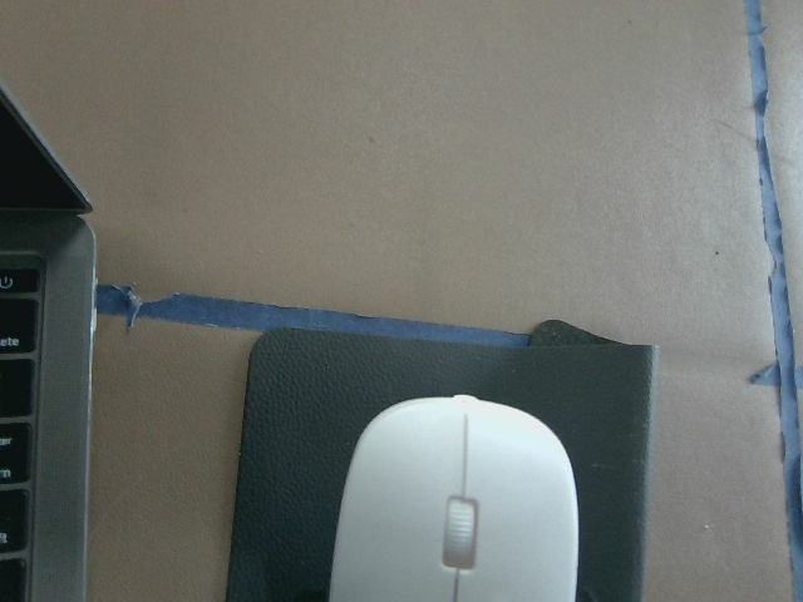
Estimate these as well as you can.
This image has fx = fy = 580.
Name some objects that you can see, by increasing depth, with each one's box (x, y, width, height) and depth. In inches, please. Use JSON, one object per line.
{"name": "white computer mouse", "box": [329, 395, 249, 207], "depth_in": 5.1}
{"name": "gray laptop", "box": [0, 87, 95, 515], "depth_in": 7.1}
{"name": "blue tape strip", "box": [97, 285, 432, 62], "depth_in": 7.5}
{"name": "black leather mouse pad", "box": [228, 321, 429, 281], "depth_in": 7.8}
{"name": "blue tape strip", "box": [744, 0, 59, 602], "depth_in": 10.4}

